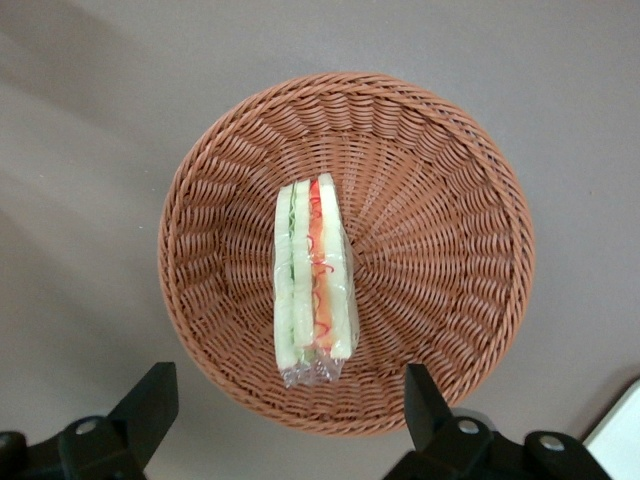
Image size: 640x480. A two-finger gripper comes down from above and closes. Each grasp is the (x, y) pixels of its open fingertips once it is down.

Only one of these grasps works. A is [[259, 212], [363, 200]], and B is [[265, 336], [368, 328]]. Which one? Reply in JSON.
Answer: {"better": "B", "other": "slips"}

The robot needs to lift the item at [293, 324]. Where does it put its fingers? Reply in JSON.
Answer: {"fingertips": [[260, 298], [363, 296]]}

